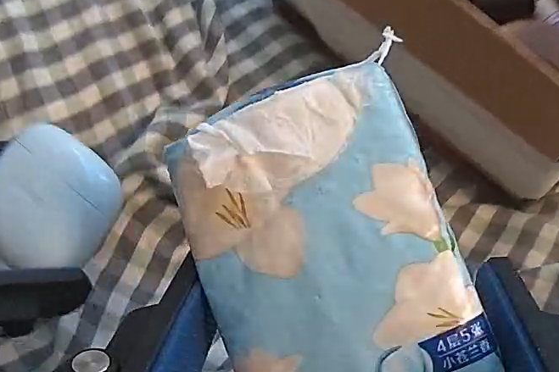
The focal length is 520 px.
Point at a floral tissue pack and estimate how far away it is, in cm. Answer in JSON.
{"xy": [334, 275], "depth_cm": 9.4}
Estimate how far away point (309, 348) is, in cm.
9.1
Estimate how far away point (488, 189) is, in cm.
28.7
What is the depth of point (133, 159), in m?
0.24
